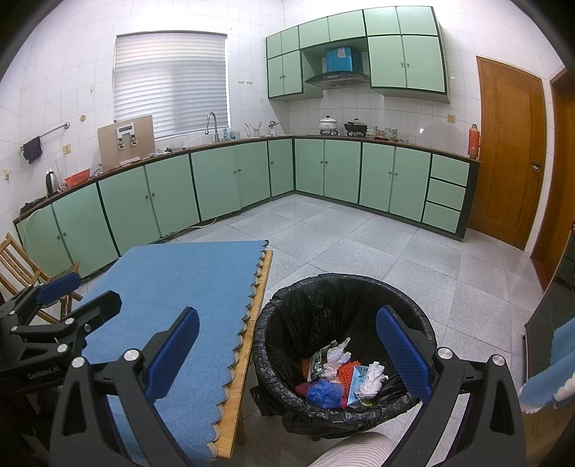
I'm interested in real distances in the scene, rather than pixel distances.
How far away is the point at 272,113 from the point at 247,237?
2096 millimetres

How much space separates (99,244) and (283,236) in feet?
5.235

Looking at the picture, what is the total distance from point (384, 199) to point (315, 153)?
97.8 centimetres

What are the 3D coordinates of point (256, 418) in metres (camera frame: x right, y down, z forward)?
(-0.108, 0.589, 0.571)

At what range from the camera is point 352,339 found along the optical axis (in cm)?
51.7

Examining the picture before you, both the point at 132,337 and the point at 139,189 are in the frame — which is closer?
the point at 132,337

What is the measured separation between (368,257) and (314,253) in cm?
39.5

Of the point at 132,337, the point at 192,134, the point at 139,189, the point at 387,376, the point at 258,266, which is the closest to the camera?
the point at 132,337

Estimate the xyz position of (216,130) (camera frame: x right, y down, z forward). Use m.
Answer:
(-0.833, -1.321, 2.217)

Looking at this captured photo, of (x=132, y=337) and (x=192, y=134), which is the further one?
(x=192, y=134)

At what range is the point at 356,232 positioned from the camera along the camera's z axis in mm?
1849

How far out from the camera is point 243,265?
58.5 centimetres

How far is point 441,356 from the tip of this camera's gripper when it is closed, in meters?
0.089

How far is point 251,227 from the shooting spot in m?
2.033

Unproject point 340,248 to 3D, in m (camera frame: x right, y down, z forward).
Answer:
(0.394, 0.028, 1.648)

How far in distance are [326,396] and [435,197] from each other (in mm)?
1968

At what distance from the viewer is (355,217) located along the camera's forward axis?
216.2 cm

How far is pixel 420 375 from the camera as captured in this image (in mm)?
66

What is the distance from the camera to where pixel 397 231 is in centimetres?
185.5

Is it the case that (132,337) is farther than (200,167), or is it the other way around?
(200,167)

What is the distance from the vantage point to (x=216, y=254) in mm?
645

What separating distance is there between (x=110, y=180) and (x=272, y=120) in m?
2.369

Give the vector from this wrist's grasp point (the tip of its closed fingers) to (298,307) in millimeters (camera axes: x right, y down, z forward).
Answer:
(21, 97, 328)

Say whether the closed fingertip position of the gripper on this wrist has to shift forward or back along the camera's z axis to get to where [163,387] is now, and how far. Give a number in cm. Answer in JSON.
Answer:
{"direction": "back", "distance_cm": 6.3}

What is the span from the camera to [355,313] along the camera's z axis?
502 millimetres

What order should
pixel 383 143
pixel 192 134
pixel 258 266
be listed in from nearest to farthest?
pixel 258 266 → pixel 383 143 → pixel 192 134

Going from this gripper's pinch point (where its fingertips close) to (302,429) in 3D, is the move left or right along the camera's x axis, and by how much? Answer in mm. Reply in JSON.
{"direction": "right", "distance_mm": 24}
